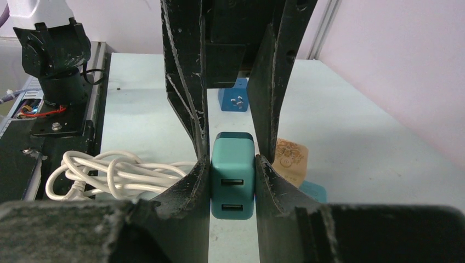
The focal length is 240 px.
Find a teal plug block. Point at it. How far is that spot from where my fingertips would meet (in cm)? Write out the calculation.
Where the fingertips would meet: at (233, 160), depth ~ 14.9 cm
Teal plug block: at (233, 154), depth ~ 13.5 cm
Forward = object depth - fingertip depth = 13.5 - 14.9 = -1.4 cm
Right of the fingertips ~ 0.0 cm
Down from the fingertips ~ -0.5 cm
Total distance = sqrt(forward**2 + right**2 + down**2) = sqrt((-1.4)**2 + 0.0**2 + (-0.5)**2) = 1.5 cm
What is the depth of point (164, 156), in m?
0.389
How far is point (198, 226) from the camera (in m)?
0.083
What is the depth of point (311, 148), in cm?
47.1
